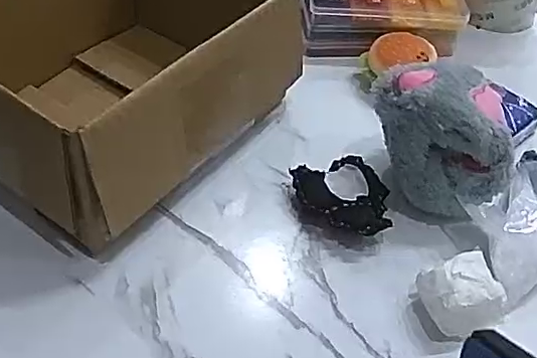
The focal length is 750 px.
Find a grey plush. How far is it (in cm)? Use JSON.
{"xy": [449, 153], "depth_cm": 43.8}
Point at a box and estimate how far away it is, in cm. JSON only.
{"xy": [125, 57], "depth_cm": 56.7}
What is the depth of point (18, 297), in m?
0.414
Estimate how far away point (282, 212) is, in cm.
46.6
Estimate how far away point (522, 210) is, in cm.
42.5
